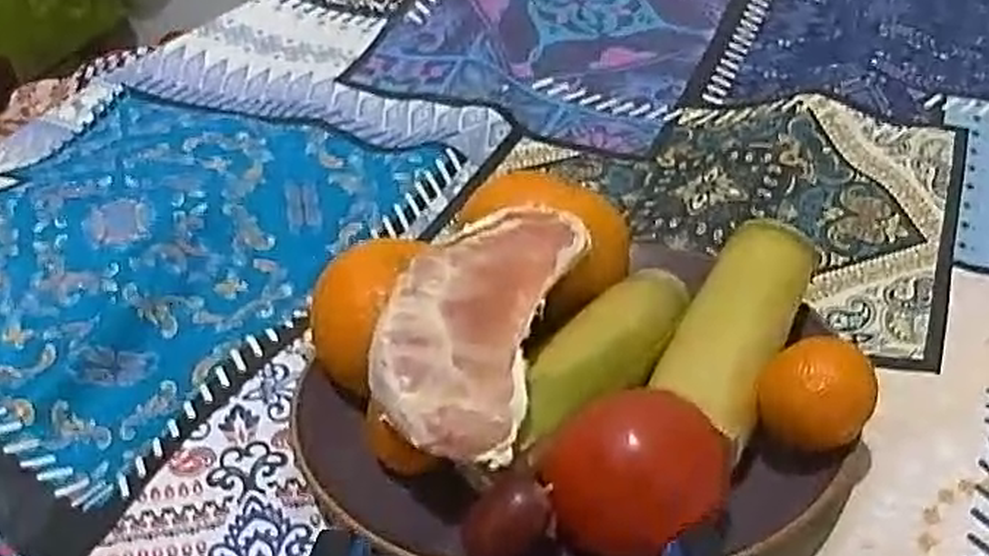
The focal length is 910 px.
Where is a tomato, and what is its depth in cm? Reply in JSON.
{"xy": [637, 471], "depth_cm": 23.3}
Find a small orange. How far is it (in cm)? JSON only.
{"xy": [815, 398], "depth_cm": 25.8}
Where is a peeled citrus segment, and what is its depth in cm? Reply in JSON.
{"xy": [449, 372], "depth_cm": 25.5}
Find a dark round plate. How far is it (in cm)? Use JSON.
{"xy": [783, 492], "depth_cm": 26.3}
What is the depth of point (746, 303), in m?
0.30
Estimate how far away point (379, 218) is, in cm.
42.6
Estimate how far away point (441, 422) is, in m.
0.25
